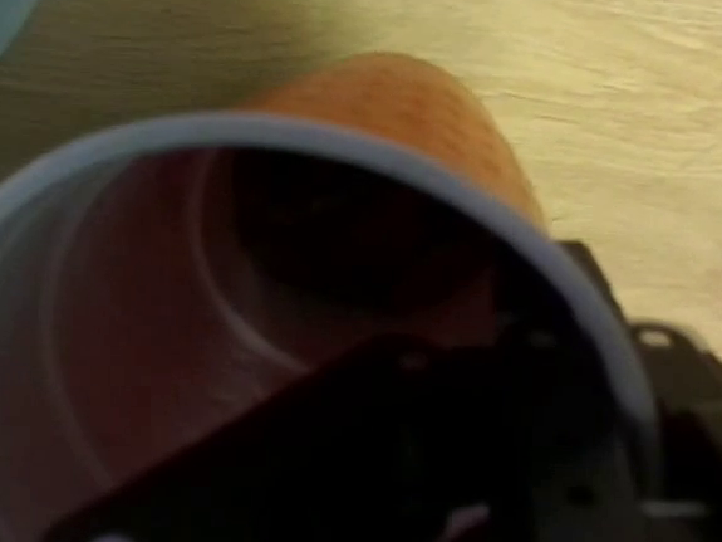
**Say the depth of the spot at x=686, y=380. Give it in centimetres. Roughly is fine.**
12

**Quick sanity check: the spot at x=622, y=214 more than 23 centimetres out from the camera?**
Yep

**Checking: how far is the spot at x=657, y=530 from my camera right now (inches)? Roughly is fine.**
4

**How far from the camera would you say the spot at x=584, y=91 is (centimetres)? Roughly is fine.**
33

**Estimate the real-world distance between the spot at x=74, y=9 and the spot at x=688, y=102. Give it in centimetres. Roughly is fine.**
23

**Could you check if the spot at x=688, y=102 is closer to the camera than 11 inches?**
Nope

